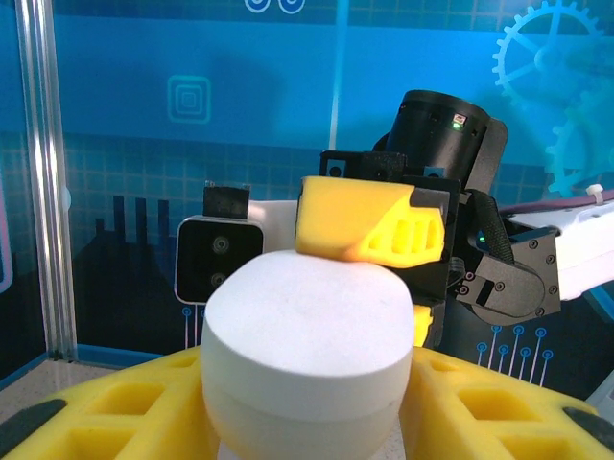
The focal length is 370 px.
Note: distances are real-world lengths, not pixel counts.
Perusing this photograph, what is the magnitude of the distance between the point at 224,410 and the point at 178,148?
63.7 cm

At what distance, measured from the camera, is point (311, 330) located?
6.3cm

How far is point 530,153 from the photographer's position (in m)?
0.58

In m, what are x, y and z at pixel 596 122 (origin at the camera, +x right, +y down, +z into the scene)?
(0.438, -0.163, 0.559)

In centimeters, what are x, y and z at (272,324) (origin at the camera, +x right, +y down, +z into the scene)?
(-0.6, 1.6, 6.4)

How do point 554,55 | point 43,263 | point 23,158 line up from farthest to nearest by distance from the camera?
point 43,263
point 23,158
point 554,55

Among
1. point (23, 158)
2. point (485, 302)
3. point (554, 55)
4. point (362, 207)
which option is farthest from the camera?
point (23, 158)

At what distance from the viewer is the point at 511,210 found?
29.1cm

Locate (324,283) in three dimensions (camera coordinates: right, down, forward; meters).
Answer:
(0.004, 0.011, 0.078)

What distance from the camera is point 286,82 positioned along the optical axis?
1.963 ft

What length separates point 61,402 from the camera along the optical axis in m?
0.06

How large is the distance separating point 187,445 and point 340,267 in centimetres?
4.6

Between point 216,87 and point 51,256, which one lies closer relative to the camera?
point 216,87

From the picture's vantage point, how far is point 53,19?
619mm

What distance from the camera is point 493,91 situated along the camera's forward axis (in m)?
0.57

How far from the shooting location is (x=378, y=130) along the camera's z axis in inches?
23.49

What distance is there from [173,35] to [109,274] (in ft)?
1.46

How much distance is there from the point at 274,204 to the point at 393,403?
0.475 feet

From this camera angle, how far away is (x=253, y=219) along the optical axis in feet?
0.64

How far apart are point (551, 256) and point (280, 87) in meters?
0.48

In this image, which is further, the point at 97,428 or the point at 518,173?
the point at 518,173

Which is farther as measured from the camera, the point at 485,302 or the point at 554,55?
the point at 554,55

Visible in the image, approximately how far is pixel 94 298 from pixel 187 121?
15.54 inches
